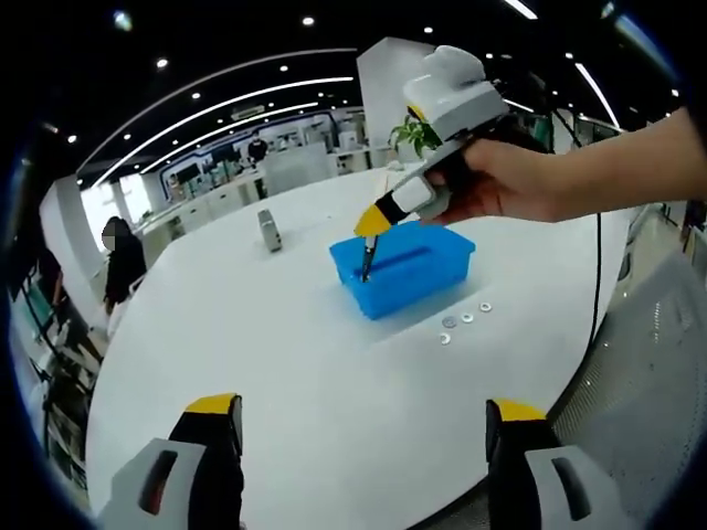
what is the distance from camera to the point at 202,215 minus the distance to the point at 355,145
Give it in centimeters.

Estimated -68 centimetres.

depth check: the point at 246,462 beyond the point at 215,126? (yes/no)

no

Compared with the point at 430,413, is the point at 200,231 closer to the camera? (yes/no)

no

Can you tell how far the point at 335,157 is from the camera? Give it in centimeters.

About 216 centimetres from the camera.

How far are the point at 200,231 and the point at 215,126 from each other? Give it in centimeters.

Approximately 400 centimetres.

